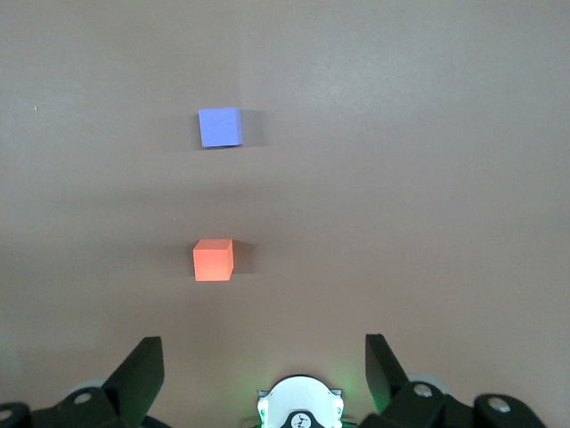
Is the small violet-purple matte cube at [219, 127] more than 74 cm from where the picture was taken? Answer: no
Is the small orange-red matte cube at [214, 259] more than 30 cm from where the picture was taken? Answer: yes
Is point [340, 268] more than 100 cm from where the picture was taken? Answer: no
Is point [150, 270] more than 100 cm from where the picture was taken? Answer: no
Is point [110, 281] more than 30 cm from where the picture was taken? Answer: yes
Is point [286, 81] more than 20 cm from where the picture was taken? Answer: yes
